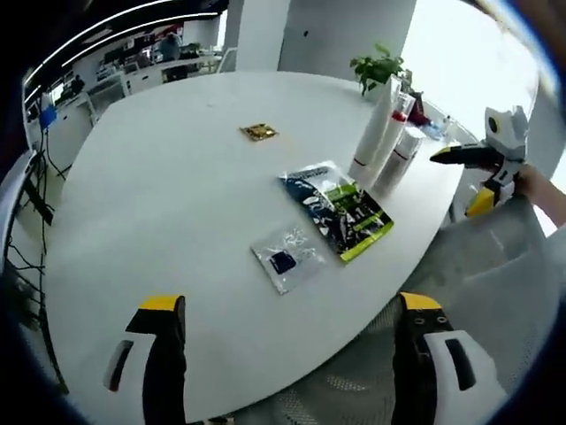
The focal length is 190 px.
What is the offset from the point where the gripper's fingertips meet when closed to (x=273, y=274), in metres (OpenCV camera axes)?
(-0.011, 0.012, 0.060)

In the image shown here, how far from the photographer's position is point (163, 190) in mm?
228

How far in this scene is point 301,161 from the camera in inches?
12.35

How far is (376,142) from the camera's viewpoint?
249 mm

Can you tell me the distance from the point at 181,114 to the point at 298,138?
0.327 m

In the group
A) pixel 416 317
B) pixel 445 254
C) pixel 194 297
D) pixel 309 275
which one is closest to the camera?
pixel 416 317

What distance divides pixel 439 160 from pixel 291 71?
3.522m

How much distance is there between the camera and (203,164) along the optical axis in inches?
10.79

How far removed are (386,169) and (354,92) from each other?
3.095ft

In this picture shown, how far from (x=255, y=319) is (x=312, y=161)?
0.264m

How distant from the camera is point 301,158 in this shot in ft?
1.049

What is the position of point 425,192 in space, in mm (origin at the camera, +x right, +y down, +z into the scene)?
(316, -46, 339)

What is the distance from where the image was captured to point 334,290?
18.2 cm

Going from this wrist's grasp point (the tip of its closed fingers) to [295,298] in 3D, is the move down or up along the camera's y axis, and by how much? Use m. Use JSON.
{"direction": "down", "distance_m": 0.034}

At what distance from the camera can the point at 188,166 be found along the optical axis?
10.53 inches

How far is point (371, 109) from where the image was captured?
70.0 cm

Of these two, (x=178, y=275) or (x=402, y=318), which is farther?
(x=178, y=275)

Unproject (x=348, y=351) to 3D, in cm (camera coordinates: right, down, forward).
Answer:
(6.1, 13.9, 14.2)

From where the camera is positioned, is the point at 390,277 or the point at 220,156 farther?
the point at 220,156

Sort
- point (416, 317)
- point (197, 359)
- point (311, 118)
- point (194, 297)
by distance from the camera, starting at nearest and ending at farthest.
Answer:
point (416, 317) → point (197, 359) → point (194, 297) → point (311, 118)

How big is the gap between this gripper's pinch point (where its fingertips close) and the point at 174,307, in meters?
0.074

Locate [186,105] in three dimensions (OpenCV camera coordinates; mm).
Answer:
(-305, -323, 439)

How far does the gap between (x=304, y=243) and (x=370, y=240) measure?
3.62 inches

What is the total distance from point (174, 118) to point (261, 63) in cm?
272.1

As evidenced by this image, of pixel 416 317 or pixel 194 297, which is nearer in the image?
pixel 416 317

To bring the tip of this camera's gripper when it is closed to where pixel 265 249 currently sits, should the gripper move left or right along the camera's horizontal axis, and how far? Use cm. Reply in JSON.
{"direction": "left", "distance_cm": 2.0}

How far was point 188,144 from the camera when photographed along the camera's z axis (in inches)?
12.04
